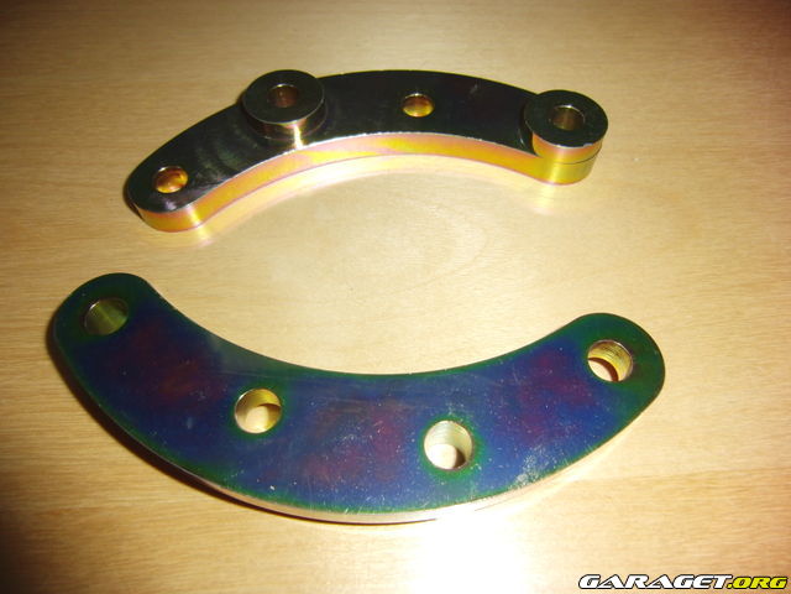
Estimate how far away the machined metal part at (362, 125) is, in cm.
19.4
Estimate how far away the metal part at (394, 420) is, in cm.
14.4
